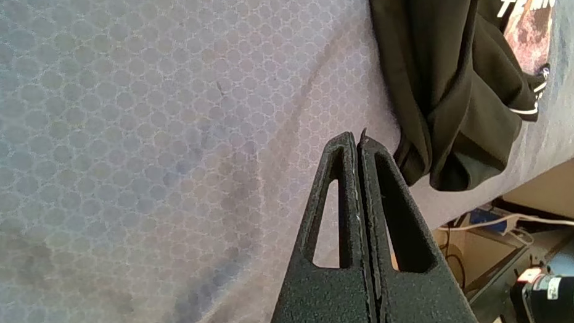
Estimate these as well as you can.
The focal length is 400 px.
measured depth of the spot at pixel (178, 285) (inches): 8.1
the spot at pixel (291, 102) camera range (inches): 8.8
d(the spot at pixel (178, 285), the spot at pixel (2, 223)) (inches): 3.2
